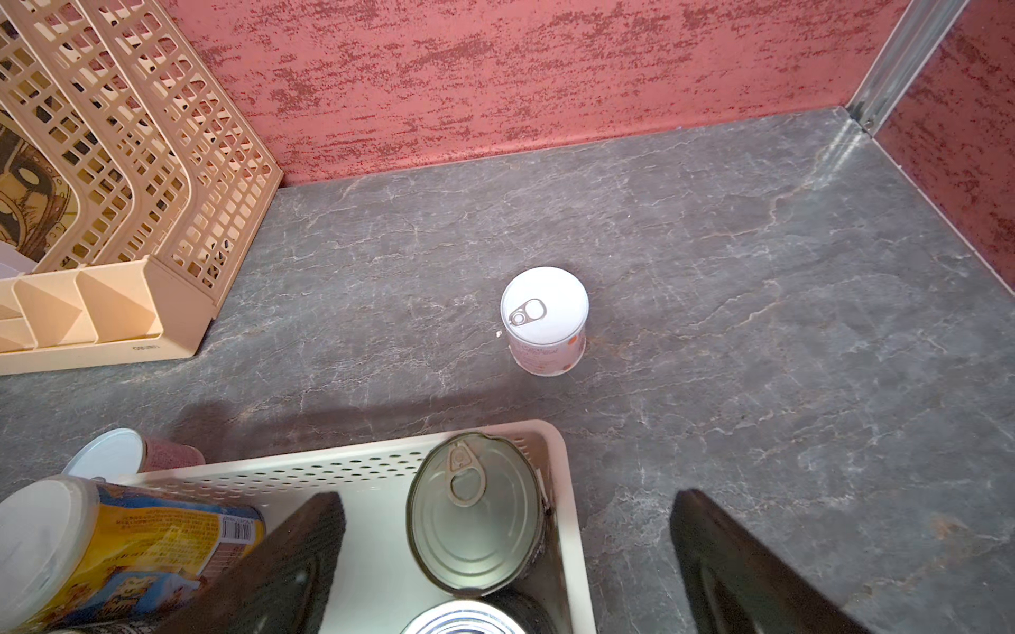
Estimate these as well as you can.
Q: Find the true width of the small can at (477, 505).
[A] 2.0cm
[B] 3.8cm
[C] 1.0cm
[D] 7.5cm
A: D
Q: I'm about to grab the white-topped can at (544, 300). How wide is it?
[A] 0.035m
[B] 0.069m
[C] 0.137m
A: B
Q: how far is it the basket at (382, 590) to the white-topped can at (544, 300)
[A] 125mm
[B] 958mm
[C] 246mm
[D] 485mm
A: C
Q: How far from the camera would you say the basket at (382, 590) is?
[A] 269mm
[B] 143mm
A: A
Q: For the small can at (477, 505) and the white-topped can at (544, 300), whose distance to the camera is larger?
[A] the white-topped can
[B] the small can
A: A
